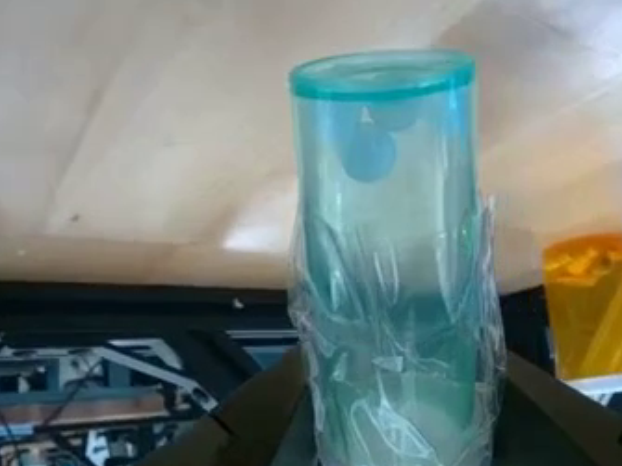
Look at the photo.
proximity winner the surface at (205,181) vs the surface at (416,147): the surface at (416,147)
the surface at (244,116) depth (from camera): 128 mm
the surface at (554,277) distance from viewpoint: 265 mm
